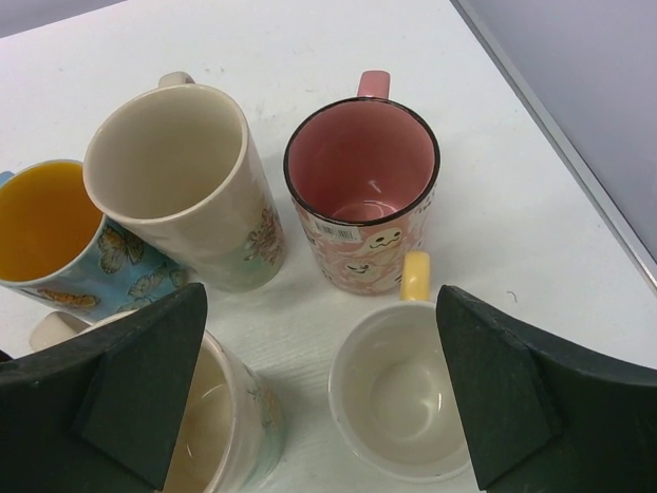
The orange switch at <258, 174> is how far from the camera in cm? not found
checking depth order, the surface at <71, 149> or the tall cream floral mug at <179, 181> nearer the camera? the tall cream floral mug at <179, 181>
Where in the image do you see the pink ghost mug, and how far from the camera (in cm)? <361, 192>, 32.4 cm
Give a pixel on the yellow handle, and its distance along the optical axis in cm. <416, 276>, 22.6 cm
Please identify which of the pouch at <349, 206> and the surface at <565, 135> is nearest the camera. pouch not found
